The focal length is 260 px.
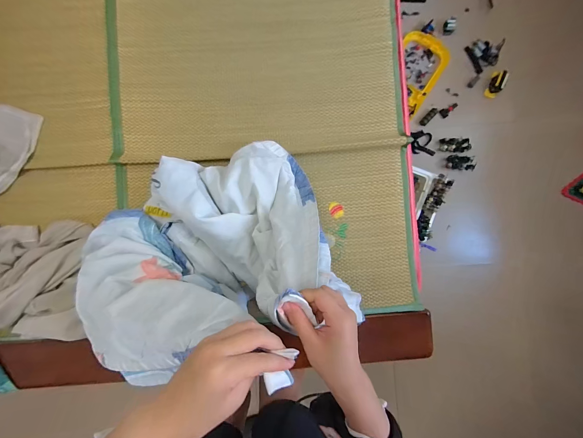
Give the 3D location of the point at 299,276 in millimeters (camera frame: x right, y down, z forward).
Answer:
(12, 85, 390)

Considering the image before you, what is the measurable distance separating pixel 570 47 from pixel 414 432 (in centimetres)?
209.7

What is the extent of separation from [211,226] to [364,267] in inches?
15.33

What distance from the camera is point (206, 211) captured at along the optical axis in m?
0.54

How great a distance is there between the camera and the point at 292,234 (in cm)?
47.4

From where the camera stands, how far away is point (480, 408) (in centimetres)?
139.6

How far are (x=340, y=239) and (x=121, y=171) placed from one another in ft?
1.91

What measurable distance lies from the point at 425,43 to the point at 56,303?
1.53 m

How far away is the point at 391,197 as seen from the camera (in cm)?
66.7

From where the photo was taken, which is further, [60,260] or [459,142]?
[459,142]

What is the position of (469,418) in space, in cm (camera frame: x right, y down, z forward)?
(95.8, 107.4, 141.5)

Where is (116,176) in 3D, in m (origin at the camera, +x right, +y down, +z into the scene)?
(-0.444, -0.108, 0.667)

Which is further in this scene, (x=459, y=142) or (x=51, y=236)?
(x=459, y=142)

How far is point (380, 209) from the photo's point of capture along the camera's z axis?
667 millimetres

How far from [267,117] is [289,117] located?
0.192 feet

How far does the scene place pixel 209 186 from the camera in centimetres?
57.9

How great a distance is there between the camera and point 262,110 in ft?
2.26

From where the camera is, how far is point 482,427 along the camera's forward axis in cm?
138.5

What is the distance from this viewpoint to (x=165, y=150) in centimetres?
67.3

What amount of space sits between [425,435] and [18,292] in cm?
193.4

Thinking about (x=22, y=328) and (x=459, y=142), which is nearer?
(x=22, y=328)
